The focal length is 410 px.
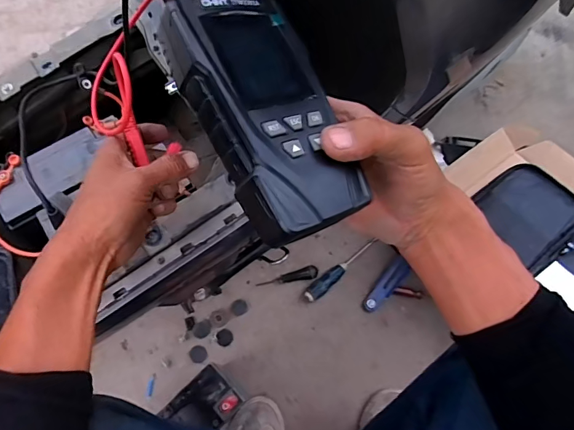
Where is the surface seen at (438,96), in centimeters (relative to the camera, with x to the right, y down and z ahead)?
(23.6, -18.6, 65.5)

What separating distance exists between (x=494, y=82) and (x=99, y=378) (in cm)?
105.2

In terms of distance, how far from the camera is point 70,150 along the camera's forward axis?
51.5cm

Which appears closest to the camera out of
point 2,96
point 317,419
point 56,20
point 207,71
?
point 207,71

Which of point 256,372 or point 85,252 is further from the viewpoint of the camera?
point 256,372

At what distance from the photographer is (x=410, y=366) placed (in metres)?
0.73

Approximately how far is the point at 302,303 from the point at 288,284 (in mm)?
43

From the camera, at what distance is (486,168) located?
2.426ft

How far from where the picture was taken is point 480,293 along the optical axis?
0.30 m

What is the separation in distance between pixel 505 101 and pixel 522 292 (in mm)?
831

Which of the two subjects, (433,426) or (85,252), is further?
(433,426)

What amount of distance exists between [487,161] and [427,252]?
513 millimetres

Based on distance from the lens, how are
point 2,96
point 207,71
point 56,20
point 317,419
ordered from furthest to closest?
point 56,20
point 317,419
point 2,96
point 207,71

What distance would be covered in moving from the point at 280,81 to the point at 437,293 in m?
0.19

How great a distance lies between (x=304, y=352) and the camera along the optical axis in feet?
2.49

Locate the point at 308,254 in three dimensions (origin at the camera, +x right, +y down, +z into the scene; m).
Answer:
(0.042, 0.079, 0.832)

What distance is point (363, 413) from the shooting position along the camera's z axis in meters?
0.73

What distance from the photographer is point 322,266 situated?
83.2 centimetres

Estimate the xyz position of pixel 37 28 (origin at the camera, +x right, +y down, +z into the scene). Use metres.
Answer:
(-0.614, -0.458, 1.000)

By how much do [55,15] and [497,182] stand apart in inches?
42.09

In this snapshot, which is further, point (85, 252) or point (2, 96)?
point (2, 96)

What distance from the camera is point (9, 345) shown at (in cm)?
27.3

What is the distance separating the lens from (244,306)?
78.3 cm
